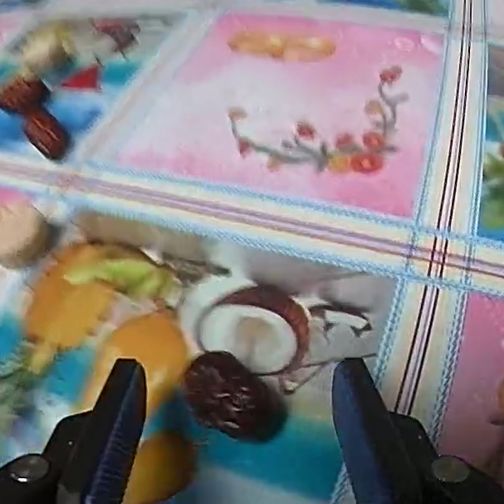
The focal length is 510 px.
object length the wrinkled dark date ... 2.9 cm
required jaw opening for the wrinkled dark date ... 1.9 cm
the wrinkled dark date depth ... 12.5 cm
